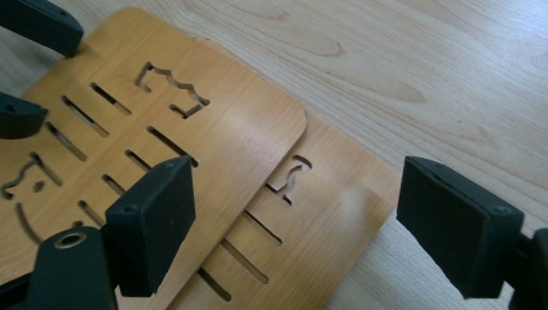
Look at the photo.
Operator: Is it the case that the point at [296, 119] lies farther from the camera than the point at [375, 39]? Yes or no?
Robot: No.
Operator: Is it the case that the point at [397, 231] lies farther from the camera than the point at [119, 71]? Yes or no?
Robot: No.
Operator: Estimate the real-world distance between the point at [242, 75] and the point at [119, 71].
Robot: 69 mm.
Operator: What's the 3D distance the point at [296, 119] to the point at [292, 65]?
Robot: 38 mm.
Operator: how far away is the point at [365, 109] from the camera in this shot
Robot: 144 mm.
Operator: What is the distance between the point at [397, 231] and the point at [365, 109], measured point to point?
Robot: 62 mm.
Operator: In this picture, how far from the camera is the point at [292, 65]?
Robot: 156 mm.
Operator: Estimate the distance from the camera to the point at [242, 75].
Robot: 147 mm.
